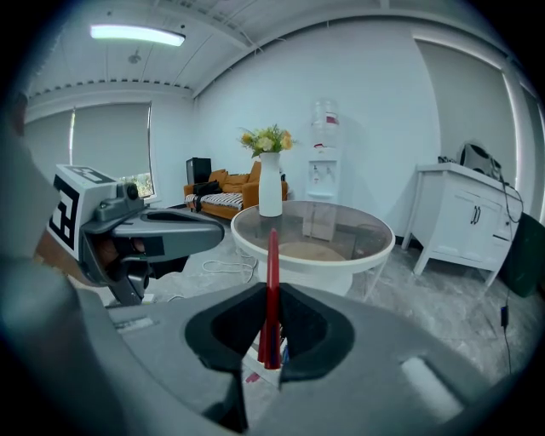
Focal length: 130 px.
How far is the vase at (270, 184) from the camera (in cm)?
49.5
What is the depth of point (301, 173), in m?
1.476
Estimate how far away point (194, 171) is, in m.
2.235
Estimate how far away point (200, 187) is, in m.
1.666
